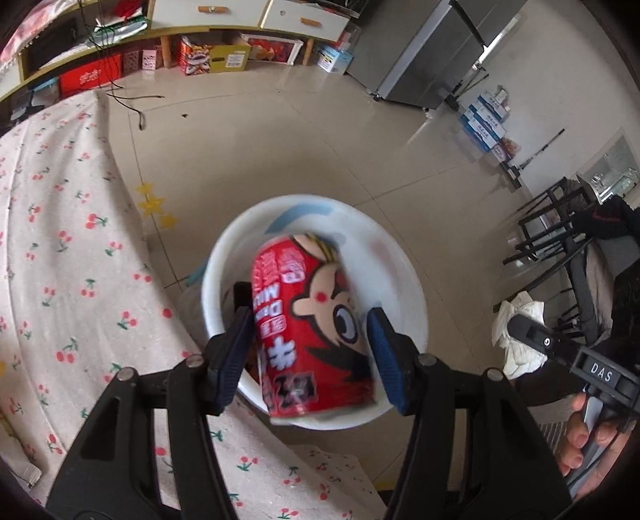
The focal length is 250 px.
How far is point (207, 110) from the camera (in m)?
0.649
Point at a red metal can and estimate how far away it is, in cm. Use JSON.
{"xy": [312, 358], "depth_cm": 8.3}
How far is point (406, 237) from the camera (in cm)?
72.2
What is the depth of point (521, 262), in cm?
112.0
